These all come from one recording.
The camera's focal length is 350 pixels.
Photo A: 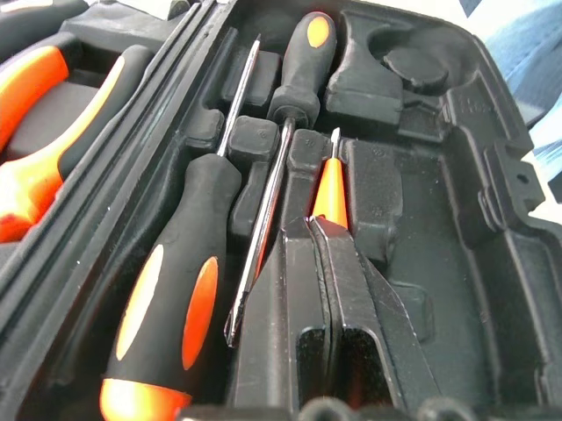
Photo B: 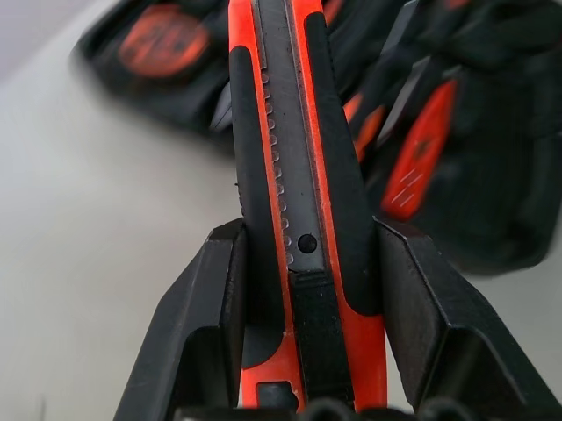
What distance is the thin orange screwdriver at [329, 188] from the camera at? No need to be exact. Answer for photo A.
The estimated depth of the thin orange screwdriver at [329, 188] from the camera is 0.12 metres.
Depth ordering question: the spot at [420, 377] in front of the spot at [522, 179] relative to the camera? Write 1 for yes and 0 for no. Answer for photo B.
1
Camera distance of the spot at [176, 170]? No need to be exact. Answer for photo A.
The spot at [176, 170] has a depth from the camera of 0.12 metres.
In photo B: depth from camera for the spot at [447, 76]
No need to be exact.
By my estimate, the spot at [447, 76] is 0.22 metres from the camera.
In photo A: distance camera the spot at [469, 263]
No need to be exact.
The camera depth at the spot at [469, 263] is 0.13 metres.
